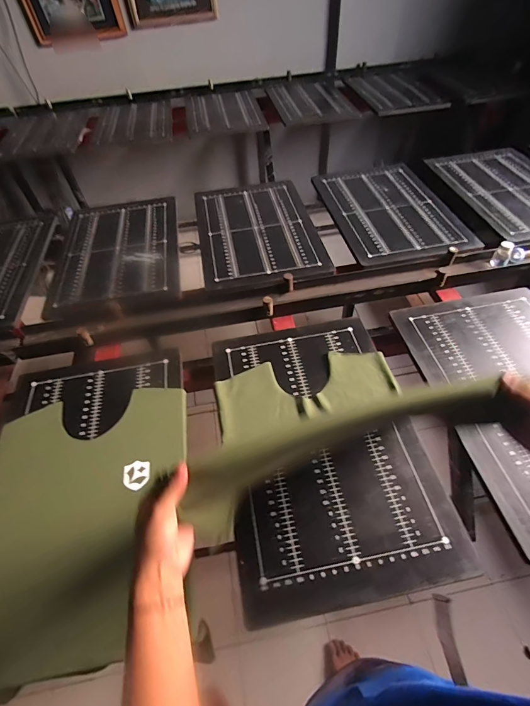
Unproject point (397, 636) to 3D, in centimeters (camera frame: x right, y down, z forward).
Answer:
(41.2, 88.2, 109.5)

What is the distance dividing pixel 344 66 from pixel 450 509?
8.013 feet

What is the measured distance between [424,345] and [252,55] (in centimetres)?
193.8

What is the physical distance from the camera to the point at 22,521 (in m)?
0.771

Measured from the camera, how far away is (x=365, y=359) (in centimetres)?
82.5

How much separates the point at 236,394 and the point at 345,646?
93.4 centimetres

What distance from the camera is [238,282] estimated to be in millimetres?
1017

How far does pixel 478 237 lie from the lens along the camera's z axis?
3.524 ft

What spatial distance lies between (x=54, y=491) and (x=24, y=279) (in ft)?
2.154

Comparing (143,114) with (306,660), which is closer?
(306,660)

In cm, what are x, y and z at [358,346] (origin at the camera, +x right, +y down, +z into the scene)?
(22.7, -1.6, 85.6)

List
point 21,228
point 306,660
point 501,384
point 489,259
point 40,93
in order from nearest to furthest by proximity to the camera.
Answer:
point 501,384 → point 489,259 → point 306,660 → point 21,228 → point 40,93

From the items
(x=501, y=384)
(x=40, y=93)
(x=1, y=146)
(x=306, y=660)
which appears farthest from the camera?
(x=40, y=93)

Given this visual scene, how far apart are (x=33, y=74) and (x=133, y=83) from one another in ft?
1.588

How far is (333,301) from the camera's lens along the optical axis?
989 mm

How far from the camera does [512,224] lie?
43.06 inches

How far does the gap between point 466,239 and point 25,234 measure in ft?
4.731

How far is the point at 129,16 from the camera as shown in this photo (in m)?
1.705

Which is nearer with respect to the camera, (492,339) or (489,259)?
(492,339)

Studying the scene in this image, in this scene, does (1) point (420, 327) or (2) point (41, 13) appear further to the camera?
(2) point (41, 13)

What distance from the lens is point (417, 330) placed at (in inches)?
34.80

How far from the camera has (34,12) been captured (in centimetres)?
162.4

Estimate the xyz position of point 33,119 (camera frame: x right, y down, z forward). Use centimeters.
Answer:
(-122.3, -123.3, 185.9)
